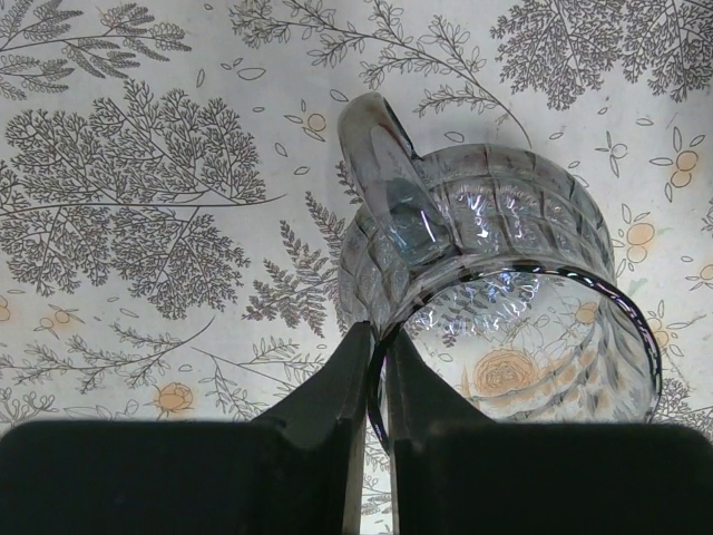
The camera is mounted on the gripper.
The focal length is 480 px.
further back: pixel [79, 32] or pixel [325, 392] = pixel [79, 32]
depth to pixel [324, 271] = 227 mm
far object pixel [587, 427] vs pixel [710, 342] = pixel [710, 342]
larger camera distance pixel [116, 304] or pixel [399, 378] = pixel [116, 304]
true distance pixel [324, 271] to pixel [710, 342] = 201 mm
line length pixel [325, 392] to pixel [79, 32] = 186 mm
